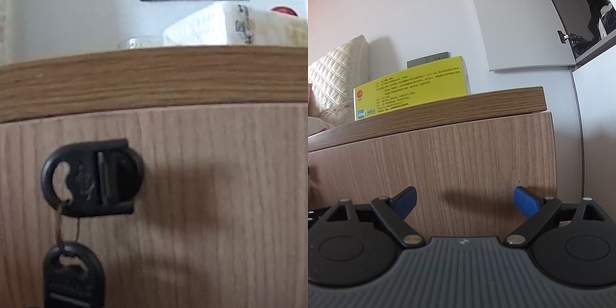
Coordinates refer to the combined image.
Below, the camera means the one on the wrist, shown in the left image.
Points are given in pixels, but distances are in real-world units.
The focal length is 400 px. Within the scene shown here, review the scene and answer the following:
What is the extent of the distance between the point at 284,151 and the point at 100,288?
83 mm

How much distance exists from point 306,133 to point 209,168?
0.040 m

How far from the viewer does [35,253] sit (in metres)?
0.142

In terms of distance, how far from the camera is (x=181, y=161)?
0.144 m

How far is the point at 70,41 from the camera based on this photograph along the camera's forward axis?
2.018 ft

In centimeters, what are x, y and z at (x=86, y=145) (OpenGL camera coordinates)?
(-2.2, 0.3, -12.8)

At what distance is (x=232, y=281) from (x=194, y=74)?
8.4 centimetres

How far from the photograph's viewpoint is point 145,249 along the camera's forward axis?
14.3 centimetres

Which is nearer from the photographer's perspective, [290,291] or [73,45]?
[290,291]

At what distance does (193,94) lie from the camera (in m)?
0.162

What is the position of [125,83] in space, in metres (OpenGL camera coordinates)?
(-0.012, 0.029, -0.162)

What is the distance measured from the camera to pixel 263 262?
14.3 cm

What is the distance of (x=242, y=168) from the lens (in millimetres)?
144

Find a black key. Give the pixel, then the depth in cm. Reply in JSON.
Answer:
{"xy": [91, 186], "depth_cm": 12.7}

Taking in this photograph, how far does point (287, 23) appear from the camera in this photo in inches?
10.69

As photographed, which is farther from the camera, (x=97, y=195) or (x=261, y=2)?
(x=261, y=2)

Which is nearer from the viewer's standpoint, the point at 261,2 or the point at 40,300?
the point at 40,300

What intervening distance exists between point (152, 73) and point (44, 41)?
0.508 m
